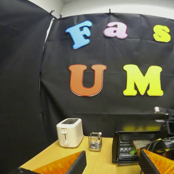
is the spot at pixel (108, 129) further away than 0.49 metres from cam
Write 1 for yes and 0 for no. 1
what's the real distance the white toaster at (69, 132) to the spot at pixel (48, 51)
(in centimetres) 80.8 centimetres
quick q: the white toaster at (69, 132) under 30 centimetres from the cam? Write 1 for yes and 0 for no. 0
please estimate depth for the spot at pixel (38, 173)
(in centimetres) 6.6 centimetres
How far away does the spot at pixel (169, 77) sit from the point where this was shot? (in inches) 31.2 inches
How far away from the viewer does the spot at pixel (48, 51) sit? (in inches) 39.4 inches
